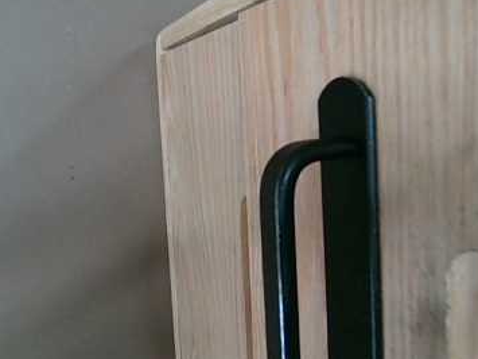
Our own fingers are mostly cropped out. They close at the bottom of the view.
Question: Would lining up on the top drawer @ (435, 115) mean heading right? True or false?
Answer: true

